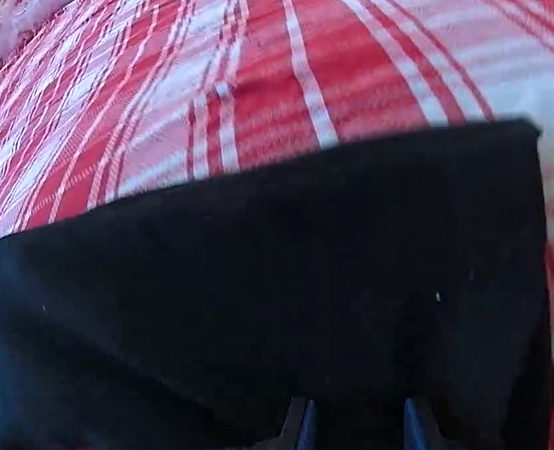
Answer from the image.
> how far past point [496, 445] is point [322, 287], depth-wise
Roughly 33 mm.
> How far does the camera sit from the pants near [253, 276]?
Roughly 132 mm.
> Camera-wise, point [91, 177] or point [411, 267], which is closer?
Point [411, 267].
> Please determine whether point [541, 41] is closer to the camera than point [476, 275]. (yes/no)
No.
> Could you estimate how far point [287, 294] is from the camera?
Roughly 128 mm.
> How far is the pants near [253, 276] located from point [287, 294]?
Roughly 13 mm.
